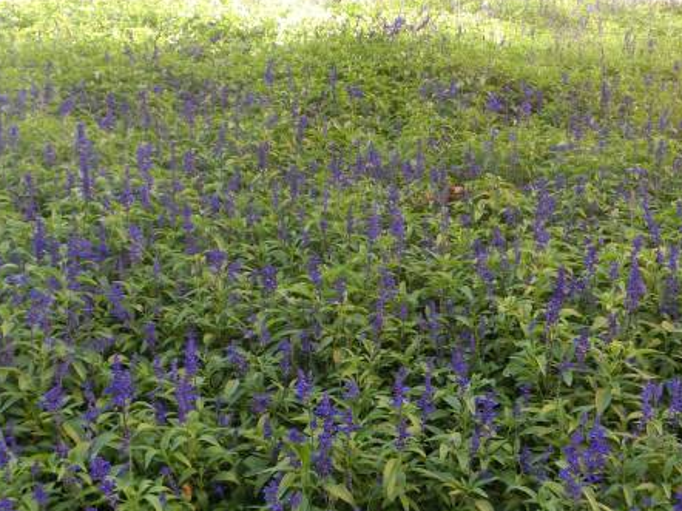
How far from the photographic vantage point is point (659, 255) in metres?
4.61

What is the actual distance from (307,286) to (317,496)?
1.49 meters

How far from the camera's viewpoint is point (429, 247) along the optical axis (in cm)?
521

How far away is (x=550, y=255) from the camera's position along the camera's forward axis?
471 centimetres

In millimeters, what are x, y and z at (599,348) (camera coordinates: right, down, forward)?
(1240, 442, 3978)

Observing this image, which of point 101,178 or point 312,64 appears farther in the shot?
point 312,64

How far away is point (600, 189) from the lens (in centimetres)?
600

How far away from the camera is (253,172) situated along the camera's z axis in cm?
651

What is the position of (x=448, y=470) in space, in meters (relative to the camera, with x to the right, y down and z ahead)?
(0.43, 0.86, 3.35)

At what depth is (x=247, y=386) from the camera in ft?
12.8

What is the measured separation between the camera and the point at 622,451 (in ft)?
10.7

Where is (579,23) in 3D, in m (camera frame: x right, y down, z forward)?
(3.83, -3.68, 13.77)

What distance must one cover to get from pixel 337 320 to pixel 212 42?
24.8 feet

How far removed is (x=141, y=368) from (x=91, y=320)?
579 millimetres

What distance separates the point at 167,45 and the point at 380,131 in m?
4.18

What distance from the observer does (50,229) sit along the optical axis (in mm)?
5324

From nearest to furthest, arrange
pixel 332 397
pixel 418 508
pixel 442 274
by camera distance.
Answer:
pixel 418 508 < pixel 332 397 < pixel 442 274

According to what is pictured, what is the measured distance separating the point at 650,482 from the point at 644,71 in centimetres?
731

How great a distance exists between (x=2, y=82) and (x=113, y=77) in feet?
3.44

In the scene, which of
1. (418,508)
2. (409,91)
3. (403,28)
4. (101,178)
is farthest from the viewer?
(403,28)

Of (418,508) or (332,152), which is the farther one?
(332,152)

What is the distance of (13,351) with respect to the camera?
410 centimetres
